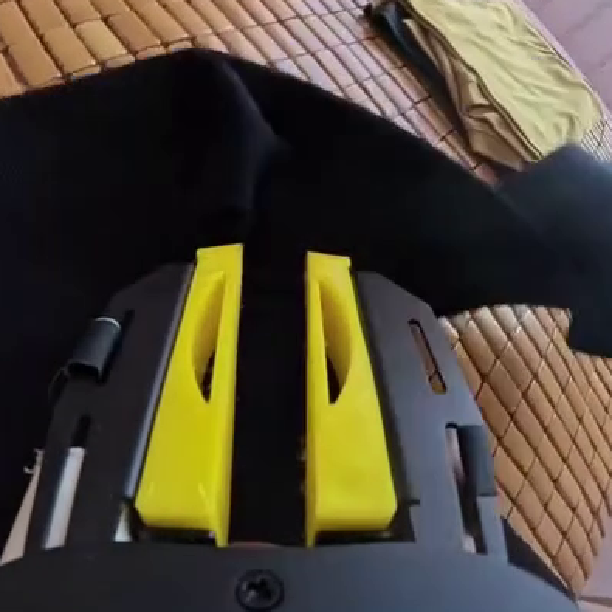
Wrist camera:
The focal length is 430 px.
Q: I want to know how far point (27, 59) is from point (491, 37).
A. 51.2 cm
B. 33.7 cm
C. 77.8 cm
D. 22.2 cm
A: A. 51.2 cm
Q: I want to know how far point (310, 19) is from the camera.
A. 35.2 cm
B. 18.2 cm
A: A. 35.2 cm
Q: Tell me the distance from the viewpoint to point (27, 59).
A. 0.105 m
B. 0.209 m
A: B. 0.209 m
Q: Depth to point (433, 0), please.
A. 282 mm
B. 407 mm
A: B. 407 mm
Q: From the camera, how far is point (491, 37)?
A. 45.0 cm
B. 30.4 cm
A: A. 45.0 cm
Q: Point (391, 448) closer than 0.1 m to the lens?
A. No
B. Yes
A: B. Yes
